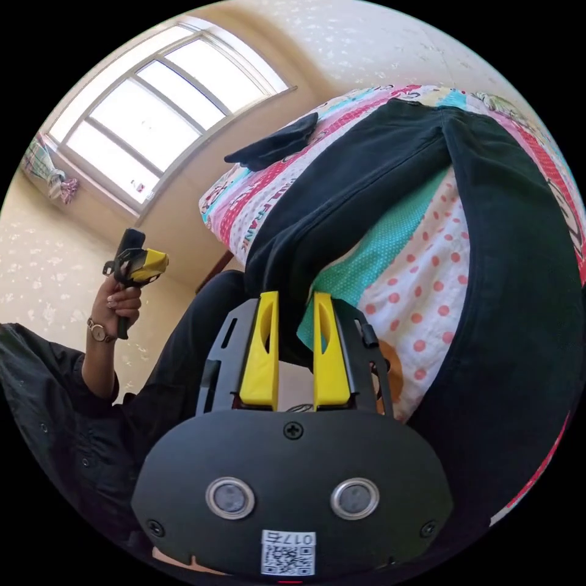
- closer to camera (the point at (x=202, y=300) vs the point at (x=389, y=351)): the point at (x=389, y=351)
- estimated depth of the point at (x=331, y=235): 13.1cm
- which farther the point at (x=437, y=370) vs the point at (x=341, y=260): the point at (x=341, y=260)
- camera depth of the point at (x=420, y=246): 11.6cm
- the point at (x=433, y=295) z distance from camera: 10.0cm
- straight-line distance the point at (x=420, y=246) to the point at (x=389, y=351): 9.0cm
